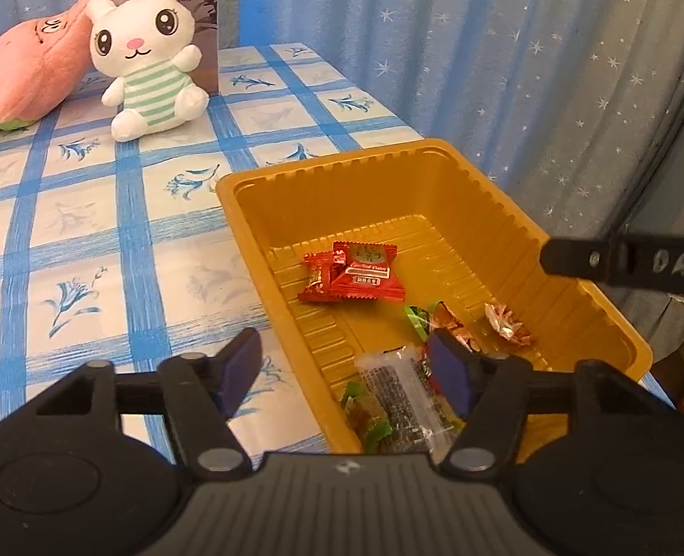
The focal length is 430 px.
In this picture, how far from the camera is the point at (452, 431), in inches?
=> 9.6 in
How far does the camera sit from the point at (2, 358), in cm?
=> 24.6 cm
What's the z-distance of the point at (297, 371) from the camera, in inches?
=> 8.5 in
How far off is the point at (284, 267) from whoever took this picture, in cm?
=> 34.2 cm
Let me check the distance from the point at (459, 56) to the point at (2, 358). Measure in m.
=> 0.847 m
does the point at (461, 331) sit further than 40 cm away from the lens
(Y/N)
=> N
